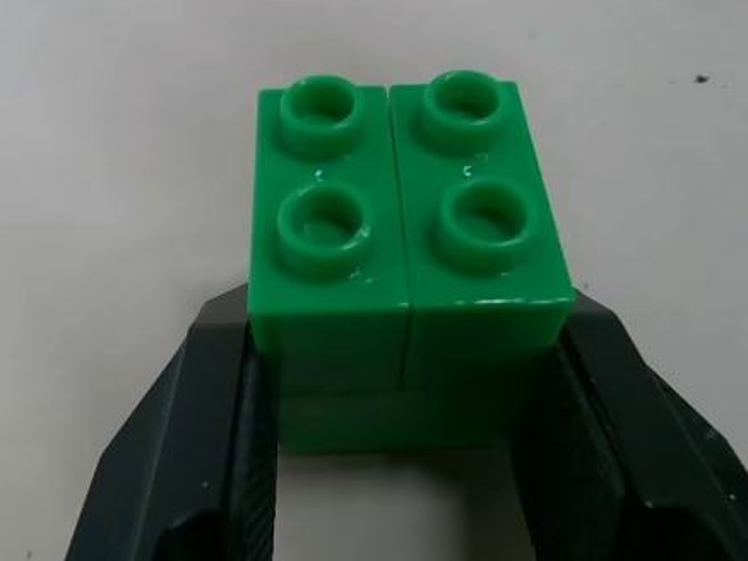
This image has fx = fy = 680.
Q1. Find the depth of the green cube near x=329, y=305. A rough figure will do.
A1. It's 7 cm away.

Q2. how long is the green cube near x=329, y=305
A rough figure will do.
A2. I make the green cube near x=329, y=305 about 4 cm.

